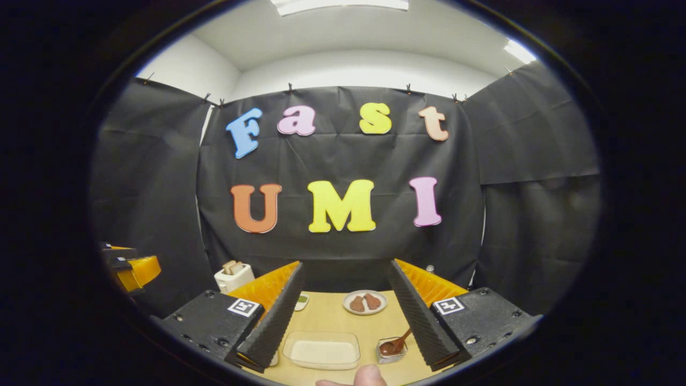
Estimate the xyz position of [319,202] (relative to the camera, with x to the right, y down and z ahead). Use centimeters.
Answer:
(-13.5, 4.1, 92.6)

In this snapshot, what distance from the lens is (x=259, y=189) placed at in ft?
2.999

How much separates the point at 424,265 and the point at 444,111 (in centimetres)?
122.5

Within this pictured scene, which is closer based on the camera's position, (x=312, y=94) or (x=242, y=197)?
(x=242, y=197)

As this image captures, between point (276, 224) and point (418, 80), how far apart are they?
5.916 feet

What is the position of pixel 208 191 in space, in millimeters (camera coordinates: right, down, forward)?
(-805, -31, 787)

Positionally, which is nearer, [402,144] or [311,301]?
[311,301]

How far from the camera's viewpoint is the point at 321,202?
92.7 cm

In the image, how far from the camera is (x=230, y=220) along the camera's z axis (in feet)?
2.815

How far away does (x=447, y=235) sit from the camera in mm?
883

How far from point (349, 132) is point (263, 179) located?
598mm

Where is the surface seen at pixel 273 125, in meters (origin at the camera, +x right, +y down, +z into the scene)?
(-0.450, -0.514, 0.949)

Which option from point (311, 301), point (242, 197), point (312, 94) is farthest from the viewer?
point (312, 94)

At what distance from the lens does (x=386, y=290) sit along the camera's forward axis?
85.2 centimetres

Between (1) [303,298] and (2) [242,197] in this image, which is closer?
(1) [303,298]

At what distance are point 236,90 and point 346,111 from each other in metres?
1.191

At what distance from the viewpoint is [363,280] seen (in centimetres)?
86.3

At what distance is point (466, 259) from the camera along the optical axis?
2.780ft

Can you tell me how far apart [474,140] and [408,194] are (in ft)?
2.459

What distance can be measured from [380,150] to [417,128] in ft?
1.085

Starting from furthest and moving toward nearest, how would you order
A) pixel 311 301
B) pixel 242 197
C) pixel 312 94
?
pixel 312 94
pixel 242 197
pixel 311 301

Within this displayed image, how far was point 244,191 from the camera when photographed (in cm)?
89.3

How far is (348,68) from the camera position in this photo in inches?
46.83
